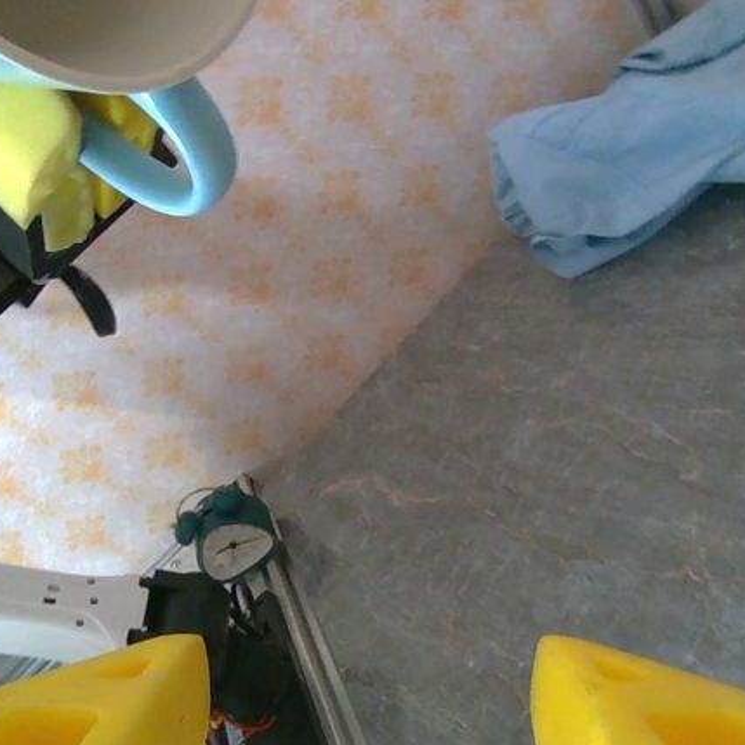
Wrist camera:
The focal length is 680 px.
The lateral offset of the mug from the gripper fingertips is 1.7 inches to the left.
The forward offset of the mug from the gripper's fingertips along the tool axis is 2.7 inches.
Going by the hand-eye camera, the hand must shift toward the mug up.
